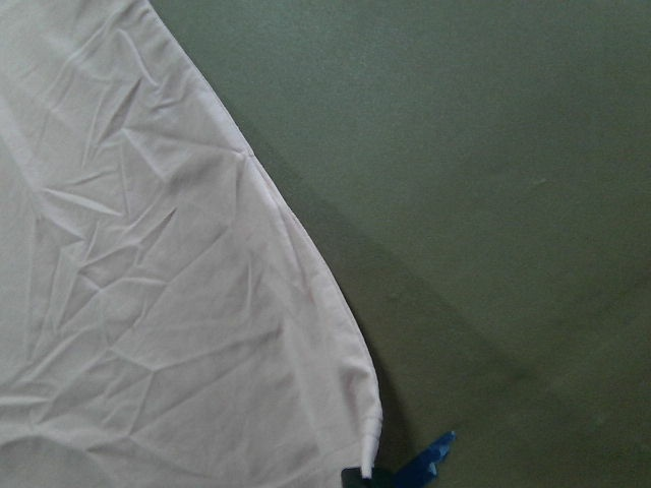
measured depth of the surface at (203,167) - 230 mm
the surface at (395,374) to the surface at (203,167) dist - 132 mm
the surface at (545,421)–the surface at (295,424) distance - 99 mm
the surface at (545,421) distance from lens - 176 mm
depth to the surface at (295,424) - 200 mm
